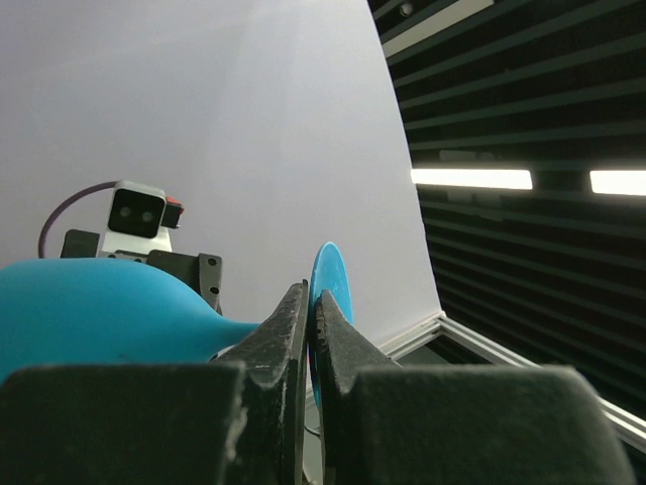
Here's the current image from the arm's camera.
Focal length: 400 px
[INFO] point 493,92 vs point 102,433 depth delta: 181 cm
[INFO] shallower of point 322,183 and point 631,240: Point 322,183
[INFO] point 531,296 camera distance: 215 cm
